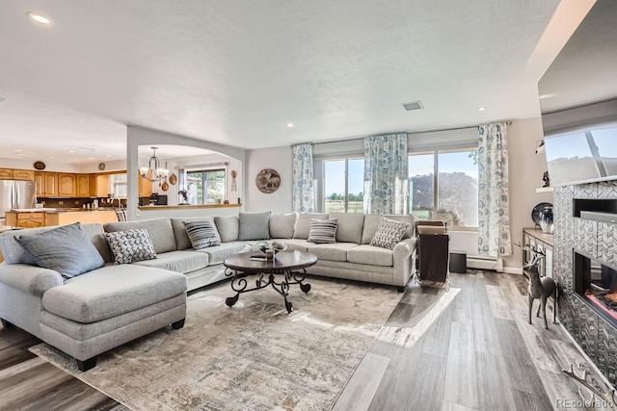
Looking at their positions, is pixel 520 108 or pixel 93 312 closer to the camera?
pixel 93 312

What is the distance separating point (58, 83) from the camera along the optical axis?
3.16 meters

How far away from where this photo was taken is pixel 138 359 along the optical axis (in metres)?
2.12

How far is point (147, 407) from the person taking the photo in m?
1.62

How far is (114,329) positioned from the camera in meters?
2.10

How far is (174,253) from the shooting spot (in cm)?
369

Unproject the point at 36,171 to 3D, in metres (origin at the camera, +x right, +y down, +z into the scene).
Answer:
(-8.21, -1.02, 8.55)

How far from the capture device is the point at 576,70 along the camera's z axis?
6.28ft

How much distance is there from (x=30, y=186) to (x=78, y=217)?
114 inches

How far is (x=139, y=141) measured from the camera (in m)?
4.98

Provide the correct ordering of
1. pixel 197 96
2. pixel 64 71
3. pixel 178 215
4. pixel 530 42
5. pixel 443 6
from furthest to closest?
pixel 178 215 → pixel 197 96 → pixel 64 71 → pixel 530 42 → pixel 443 6

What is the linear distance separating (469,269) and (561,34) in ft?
12.1

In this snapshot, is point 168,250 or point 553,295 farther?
point 168,250

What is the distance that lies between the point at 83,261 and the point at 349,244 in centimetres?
337

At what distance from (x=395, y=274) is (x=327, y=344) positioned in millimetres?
1684

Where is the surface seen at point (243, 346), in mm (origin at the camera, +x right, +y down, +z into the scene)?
(-529, 1151, 2307)

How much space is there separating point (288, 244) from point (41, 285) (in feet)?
9.90

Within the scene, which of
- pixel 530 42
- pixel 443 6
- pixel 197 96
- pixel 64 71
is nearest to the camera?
pixel 443 6

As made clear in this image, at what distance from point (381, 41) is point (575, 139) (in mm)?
1620

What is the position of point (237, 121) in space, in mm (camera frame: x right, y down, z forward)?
(-1191, -1410, 4773)

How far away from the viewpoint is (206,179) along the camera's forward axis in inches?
341

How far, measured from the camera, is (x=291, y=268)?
3.00 meters

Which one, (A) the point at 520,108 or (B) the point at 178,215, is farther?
(B) the point at 178,215
